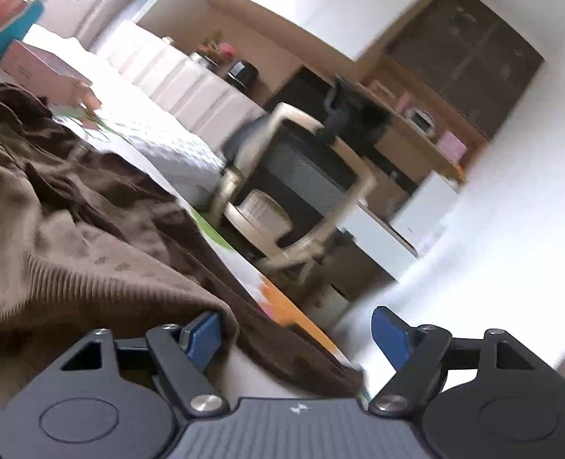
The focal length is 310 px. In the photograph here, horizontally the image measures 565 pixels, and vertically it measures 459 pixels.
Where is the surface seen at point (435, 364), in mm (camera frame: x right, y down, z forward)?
(39, 35, 69)

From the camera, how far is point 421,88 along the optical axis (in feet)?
5.730

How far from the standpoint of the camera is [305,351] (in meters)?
0.338

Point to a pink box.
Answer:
[43,71]

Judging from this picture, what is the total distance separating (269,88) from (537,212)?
1778 millimetres

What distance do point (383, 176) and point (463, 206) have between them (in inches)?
25.59

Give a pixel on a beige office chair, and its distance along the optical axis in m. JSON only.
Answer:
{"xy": [294, 205], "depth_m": 1.190}

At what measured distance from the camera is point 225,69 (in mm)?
1930

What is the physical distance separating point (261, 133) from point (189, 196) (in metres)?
0.374

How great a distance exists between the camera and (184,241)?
381 millimetres

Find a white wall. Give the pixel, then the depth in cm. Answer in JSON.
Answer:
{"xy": [524, 163], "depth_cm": 102.9}

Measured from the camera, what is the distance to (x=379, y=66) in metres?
1.839

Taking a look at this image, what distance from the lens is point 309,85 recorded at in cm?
187.0

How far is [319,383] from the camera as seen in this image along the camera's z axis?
31.9 centimetres

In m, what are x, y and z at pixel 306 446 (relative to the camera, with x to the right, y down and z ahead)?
(0.003, 0.036, 0.043)

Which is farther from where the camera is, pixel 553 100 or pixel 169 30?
pixel 169 30

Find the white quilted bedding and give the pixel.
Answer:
[160, 138]

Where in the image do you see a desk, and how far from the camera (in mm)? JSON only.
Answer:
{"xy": [399, 155], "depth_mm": 1944}

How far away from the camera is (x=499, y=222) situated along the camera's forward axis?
95.5 cm

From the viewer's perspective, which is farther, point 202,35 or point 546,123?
point 202,35

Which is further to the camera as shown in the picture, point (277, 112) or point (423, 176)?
point (423, 176)

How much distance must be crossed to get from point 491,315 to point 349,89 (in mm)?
849
